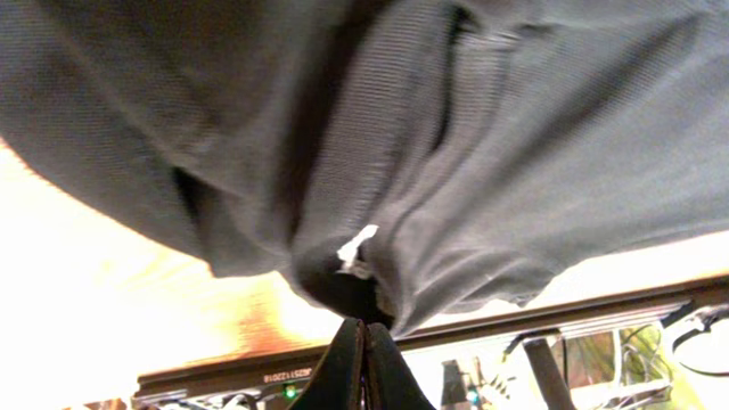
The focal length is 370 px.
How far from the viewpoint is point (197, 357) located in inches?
13.37

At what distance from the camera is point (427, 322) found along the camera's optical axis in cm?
35.9

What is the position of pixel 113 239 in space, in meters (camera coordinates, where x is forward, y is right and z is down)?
(0.190, -0.131, 0.017)

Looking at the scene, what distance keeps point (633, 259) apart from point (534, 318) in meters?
0.11

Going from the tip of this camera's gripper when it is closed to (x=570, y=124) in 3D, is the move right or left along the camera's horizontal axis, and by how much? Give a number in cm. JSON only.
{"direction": "right", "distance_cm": 8.6}

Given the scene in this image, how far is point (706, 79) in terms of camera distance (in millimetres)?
158

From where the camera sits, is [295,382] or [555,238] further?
[295,382]

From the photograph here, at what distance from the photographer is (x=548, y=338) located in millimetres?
379

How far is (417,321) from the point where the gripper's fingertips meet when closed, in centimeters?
20.8

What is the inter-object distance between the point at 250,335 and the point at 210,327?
3.8cm

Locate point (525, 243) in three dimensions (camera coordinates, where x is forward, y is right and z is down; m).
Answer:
(0.252, 0.108, 0.025)

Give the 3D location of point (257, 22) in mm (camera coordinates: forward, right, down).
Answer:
(98, -29, -49)

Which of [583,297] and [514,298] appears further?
[583,297]

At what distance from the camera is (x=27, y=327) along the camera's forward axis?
250mm

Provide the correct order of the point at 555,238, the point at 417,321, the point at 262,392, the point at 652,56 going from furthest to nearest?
the point at 262,392 > the point at 417,321 > the point at 555,238 > the point at 652,56

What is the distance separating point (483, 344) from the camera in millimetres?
381

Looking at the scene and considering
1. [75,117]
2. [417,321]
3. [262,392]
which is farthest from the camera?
[262,392]

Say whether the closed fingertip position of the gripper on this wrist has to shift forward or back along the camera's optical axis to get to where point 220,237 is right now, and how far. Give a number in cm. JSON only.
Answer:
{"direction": "forward", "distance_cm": 4.1}

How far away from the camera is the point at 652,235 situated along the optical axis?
26.2 cm

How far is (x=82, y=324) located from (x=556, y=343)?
427 millimetres

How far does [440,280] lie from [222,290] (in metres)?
0.15

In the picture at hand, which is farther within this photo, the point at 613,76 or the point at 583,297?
the point at 583,297

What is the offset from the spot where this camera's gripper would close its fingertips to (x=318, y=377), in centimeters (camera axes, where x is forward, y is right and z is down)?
(-3.2, -0.7, -0.4)

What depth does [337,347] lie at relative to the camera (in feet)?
0.24

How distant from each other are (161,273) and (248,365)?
0.609ft

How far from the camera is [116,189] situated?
4.95 inches

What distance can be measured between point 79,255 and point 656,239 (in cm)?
37.6
